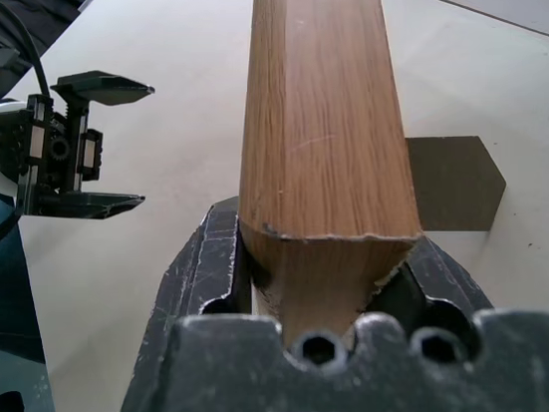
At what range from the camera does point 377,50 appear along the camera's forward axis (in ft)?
0.257

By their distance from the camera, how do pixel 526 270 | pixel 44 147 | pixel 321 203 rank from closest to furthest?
pixel 321 203 → pixel 526 270 → pixel 44 147

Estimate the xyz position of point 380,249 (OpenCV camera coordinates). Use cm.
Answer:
(1.6, 0.7, 6.0)

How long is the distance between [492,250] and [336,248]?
0.542 ft

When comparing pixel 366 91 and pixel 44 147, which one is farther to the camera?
pixel 44 147

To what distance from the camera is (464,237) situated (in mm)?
200

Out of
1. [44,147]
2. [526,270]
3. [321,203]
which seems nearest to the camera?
[321,203]

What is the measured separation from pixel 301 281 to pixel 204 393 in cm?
2.8

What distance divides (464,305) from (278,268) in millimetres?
30

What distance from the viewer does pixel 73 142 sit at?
25.3 cm

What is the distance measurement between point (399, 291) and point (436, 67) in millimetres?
232

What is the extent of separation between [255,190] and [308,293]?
22 millimetres

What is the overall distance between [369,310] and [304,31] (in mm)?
58

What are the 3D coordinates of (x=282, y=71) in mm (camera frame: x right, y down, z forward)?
(2, -26, 75)

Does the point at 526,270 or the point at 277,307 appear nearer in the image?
the point at 277,307

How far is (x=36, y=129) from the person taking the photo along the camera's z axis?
23.1cm

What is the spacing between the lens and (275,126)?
0.069 meters

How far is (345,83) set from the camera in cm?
7.3

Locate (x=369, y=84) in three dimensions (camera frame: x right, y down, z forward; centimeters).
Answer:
(1.8, -2.3, 7.3)

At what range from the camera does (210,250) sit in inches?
2.83

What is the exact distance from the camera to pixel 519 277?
182 mm

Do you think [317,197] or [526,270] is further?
[526,270]

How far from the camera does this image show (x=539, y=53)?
0.227m
